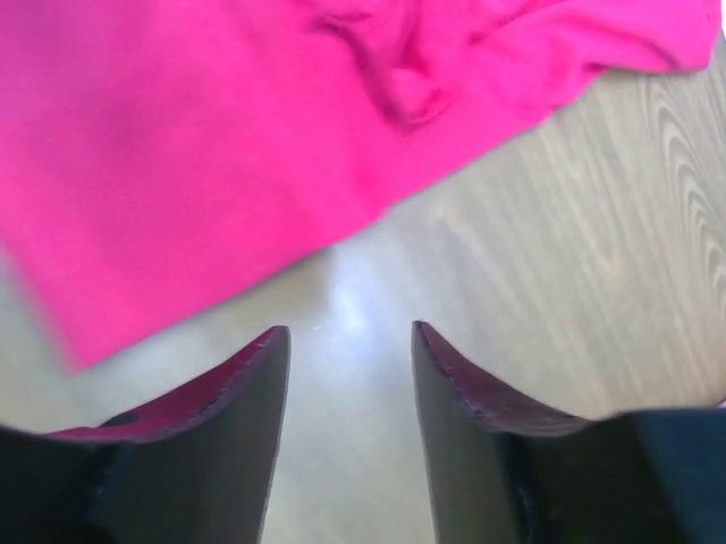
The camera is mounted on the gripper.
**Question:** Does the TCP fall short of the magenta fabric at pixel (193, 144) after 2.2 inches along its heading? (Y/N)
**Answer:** Y

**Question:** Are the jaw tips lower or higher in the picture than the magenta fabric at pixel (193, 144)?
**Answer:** lower

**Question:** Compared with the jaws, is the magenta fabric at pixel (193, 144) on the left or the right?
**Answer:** left

